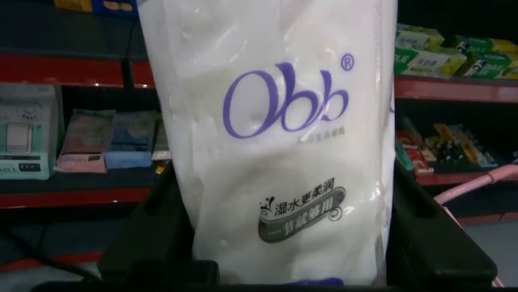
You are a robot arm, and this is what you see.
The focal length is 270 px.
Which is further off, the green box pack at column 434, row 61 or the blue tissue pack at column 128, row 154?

That would be the blue tissue pack.

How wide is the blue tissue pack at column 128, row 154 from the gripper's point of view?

I'd put it at 104 mm.

